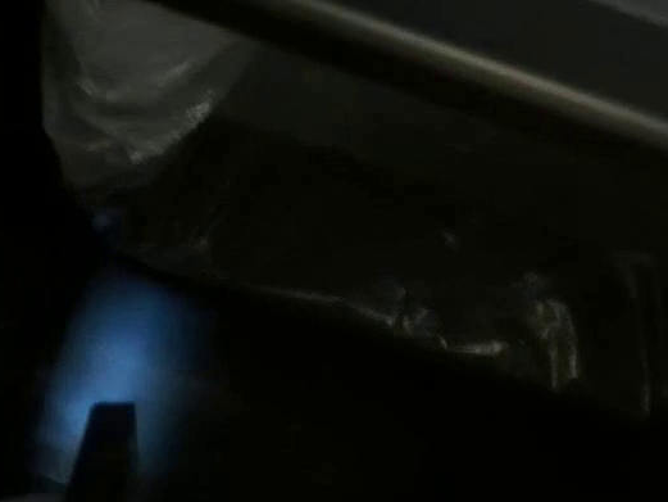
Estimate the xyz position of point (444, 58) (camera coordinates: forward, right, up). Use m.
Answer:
(0.157, 0.017, 0.031)

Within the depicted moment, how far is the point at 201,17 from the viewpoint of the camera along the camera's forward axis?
160 mm

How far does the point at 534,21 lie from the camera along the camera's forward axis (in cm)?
16.0

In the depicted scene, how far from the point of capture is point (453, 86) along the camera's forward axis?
0.528 feet

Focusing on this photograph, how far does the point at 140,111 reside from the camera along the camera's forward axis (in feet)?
0.947

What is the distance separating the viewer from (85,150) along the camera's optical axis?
0.313 metres

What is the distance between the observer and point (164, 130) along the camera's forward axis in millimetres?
307

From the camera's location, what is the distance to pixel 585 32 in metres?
0.162

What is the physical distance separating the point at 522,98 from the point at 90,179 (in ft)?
0.682

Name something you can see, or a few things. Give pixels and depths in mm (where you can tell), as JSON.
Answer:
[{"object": "cupboard door", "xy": [491, 3], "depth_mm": 158}, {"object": "bin", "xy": [286, 208]}]

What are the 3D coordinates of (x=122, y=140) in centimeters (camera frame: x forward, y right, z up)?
(30.8, -7.0, 3.7)

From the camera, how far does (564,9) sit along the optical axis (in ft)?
0.529
